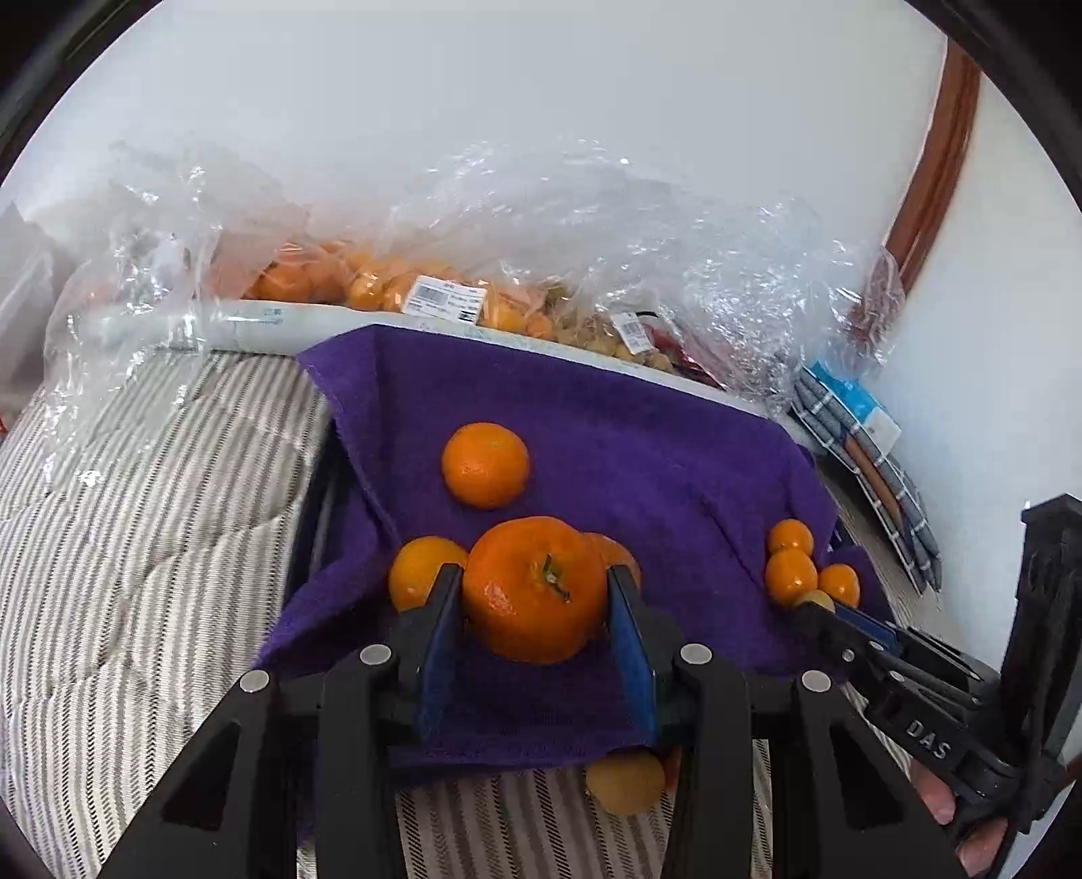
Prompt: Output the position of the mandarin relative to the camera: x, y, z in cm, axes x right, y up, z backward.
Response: [0.0, -3.0, -10.1]

